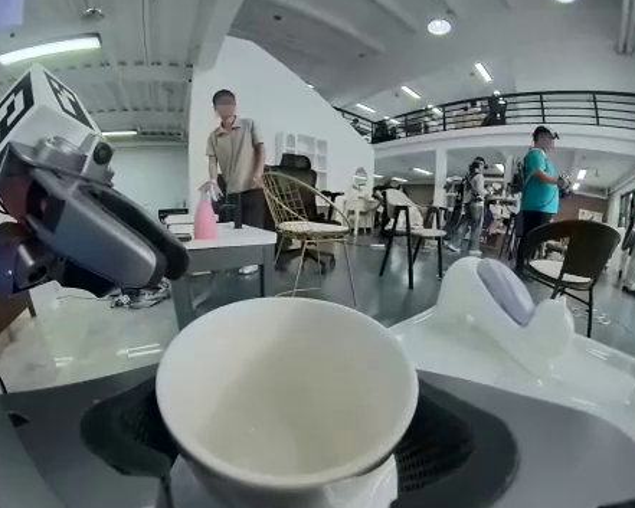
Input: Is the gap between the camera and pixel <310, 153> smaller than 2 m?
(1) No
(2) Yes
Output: 1
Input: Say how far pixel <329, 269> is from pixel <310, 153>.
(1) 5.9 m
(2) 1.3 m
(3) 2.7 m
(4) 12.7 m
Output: 3
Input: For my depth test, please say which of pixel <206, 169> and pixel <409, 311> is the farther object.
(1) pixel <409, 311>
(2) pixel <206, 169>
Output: 2
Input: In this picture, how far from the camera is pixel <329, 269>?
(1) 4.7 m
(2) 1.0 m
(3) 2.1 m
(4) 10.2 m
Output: 3
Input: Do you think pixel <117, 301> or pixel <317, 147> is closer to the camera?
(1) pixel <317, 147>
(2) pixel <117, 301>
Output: 2
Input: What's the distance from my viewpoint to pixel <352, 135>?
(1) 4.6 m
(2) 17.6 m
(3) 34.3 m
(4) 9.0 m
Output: 1
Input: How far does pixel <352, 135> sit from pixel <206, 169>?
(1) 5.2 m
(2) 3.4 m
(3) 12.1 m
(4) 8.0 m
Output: 2
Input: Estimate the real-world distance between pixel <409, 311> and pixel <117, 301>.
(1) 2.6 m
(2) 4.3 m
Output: 1
